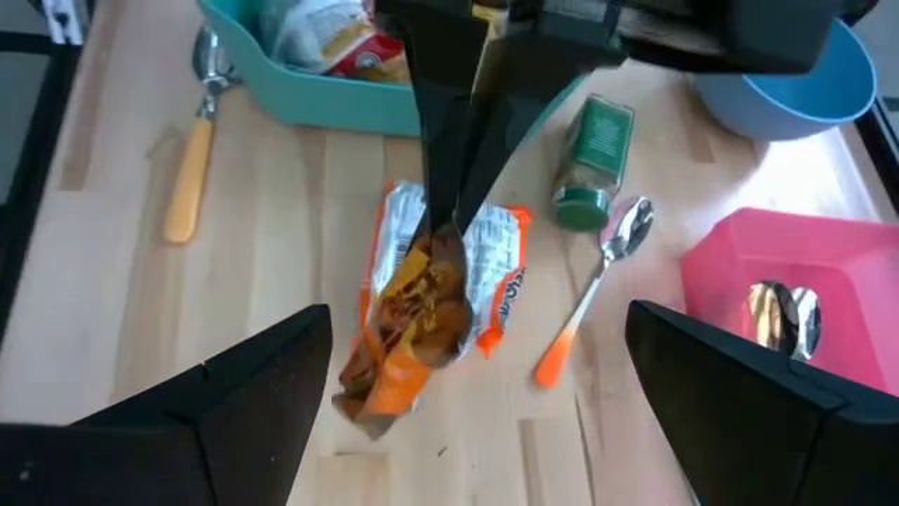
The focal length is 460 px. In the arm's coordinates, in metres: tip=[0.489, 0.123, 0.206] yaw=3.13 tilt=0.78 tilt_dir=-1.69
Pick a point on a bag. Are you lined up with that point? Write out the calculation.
Bag: pixel (410, 316)
Going straight down, the gripper lands at: (430, 404)
Offset right in the image ≈ -0.019 m
Offset up in the image ≈ 0.014 m
Image right, in the arm's axes = (cos(yaw), sin(yaw)) = (cos(3.13), sin(3.13)) = (-1.000, 0.012)
Image up, in the arm's axes = (-sin(yaw), cos(yaw)) = (-0.012, -1.000)
Move = offset right × image right + offset up × image up = -0.019 × (-1.000, 0.012) + 0.014 × (-0.012, -1.000) = (0.019, -0.014) m
New position = tip + move = (0.489, 0.123) + (0.019, -0.014) = (0.508, 0.109) m
Length of the move = √(0.019² + (-0.014)²) = 0.024 m
Lined up (within 0.02 m)? 0.024 ≥ 0.02, so no
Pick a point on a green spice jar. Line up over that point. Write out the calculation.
Green spice jar: pixel (590, 156)
Going straight down, the gripper lands at: (430, 404)
Offset right in the image ≈ 0.115 m
Offset up in the image ≈ 0.177 m
Image right, in the arm's axes = (cos(yaw), sin(yaw)) = (cos(3.13), sin(3.13)) = (-1.000, 0.012)
Image up, in the arm's axes = (-sin(yaw), cos(yaw)) = (-0.012, -1.000)
Move = offset right × image right + offset up × image up = 0.115 × (-1.000, 0.012) + 0.177 × (-0.012, -1.000) = (-0.117, -0.176) m
New position = tip + move = (0.489, 0.123) + (-0.117, -0.176) = (0.372, -0.053) m
Length of the move = √((-0.117)² + (-0.176)²) = 0.211 m
Lined up before the move (within 0.02 m)? 0.211 ≥ 0.02, so no
